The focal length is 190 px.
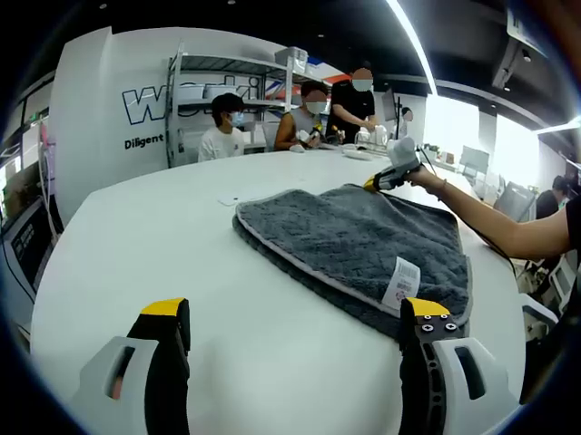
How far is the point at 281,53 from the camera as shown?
2.140 meters

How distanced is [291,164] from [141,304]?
738mm

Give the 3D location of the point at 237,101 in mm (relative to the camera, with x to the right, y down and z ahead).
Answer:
(-358, -740, 1026)

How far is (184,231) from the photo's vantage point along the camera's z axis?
27.4 centimetres

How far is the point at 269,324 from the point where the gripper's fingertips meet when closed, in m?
0.051

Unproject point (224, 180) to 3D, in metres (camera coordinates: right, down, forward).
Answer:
(-0.205, -0.109, 0.540)

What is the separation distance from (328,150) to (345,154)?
222mm

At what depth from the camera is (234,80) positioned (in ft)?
7.223

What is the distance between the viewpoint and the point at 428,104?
385.3 centimetres

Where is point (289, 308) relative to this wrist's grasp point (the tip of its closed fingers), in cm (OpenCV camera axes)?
(-0.2, 3.4, 3.9)

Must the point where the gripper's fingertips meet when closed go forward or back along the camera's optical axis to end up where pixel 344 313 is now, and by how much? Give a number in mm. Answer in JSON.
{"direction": "forward", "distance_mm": 34}

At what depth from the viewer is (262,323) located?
0.147 meters

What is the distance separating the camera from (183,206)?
0.365 meters

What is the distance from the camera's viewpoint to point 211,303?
160 millimetres

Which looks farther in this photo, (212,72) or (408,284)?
(212,72)

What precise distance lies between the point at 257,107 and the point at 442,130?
4965 mm

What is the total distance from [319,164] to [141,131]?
2225 mm

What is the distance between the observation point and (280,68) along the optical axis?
2032 mm

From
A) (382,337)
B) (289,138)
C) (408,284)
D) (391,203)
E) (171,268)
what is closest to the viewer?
(382,337)

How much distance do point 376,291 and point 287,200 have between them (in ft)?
0.735

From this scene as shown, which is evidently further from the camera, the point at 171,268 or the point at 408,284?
the point at 171,268

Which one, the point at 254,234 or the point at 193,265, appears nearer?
the point at 193,265

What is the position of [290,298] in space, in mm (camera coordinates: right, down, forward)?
(-3, 79, 175)

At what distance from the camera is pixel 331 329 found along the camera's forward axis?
142mm

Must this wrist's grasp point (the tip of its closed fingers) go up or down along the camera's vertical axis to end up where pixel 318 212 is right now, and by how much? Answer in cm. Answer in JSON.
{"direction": "up", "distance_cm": 5.8}

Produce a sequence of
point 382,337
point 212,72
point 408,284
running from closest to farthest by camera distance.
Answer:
1. point 382,337
2. point 408,284
3. point 212,72

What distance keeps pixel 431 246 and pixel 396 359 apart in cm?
16.8
